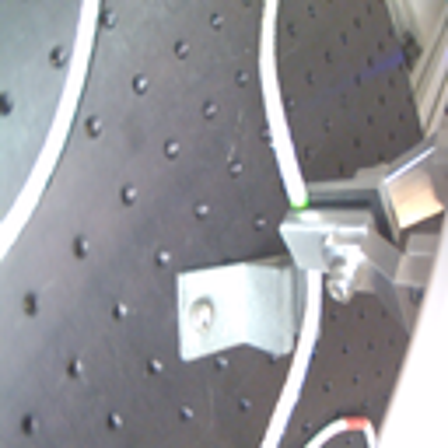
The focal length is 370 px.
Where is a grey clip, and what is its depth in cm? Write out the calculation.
Pixel: (246, 313)
Endpoints: (181, 312), (293, 306)
Apparent size = sqrt((293 - 181)^2 + (312 - 306)^2) = 112 px
Physical size ≈ 4.8 cm
Distance from the camera = focal length * physical size / apparent size = 370 * 4.8 / 112 = 15.9 cm
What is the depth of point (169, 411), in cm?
15.5
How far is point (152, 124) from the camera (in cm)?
15.1
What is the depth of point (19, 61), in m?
0.12
